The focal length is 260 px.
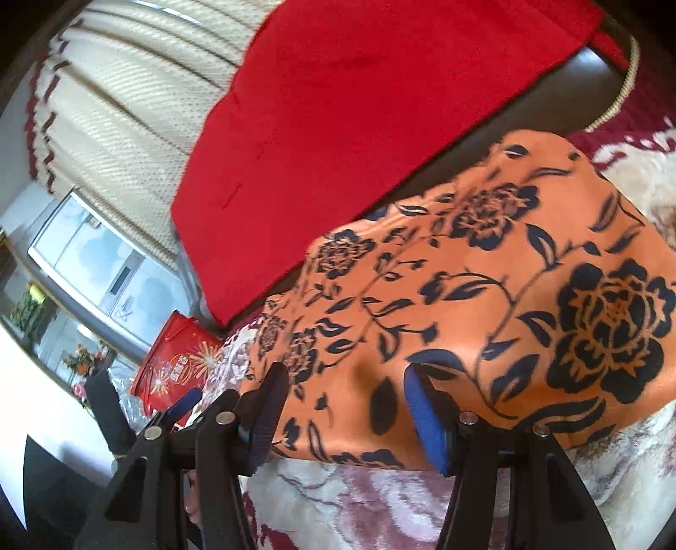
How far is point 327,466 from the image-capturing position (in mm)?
179

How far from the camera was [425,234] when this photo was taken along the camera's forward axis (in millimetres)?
223

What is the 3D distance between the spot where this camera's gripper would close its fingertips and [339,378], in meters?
0.056

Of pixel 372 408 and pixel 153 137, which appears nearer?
pixel 372 408

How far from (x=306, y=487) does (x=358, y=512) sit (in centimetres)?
6.0

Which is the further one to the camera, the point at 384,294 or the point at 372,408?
the point at 384,294

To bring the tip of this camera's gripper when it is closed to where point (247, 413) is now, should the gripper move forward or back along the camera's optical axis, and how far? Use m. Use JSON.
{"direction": "back", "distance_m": 0.051}

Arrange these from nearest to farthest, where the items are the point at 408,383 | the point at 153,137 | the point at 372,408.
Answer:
the point at 408,383 → the point at 372,408 → the point at 153,137

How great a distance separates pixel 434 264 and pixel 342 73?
0.317m

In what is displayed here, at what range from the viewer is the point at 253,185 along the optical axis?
0.477 metres

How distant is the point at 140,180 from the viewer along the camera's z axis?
85.7cm

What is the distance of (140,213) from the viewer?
1.010 m

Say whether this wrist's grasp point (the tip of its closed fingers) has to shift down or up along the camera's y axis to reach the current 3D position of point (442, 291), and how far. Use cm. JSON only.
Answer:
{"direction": "up", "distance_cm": 3.9}

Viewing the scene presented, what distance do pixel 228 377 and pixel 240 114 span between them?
56.2cm

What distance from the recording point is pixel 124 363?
3.664 ft

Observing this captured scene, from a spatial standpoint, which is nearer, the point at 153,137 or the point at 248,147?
the point at 248,147

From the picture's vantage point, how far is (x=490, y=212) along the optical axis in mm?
164

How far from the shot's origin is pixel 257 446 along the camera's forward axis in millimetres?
72

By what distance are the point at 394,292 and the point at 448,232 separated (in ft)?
0.223

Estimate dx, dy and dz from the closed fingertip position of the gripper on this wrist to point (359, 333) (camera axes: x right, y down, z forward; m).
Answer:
(0.013, -0.008, 0.069)

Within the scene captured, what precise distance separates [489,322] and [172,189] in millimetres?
1241

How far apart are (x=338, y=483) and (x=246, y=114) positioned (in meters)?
0.617

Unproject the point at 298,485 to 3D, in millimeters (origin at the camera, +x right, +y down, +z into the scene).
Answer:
(-37, 166, 182)

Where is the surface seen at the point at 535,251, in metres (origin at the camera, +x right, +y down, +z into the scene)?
(0.111, -0.025, 0.116)

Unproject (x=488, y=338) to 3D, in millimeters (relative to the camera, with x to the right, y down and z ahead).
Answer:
(76, 22, 118)

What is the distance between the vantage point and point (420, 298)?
0.578 ft

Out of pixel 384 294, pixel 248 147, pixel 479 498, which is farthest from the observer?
pixel 248 147
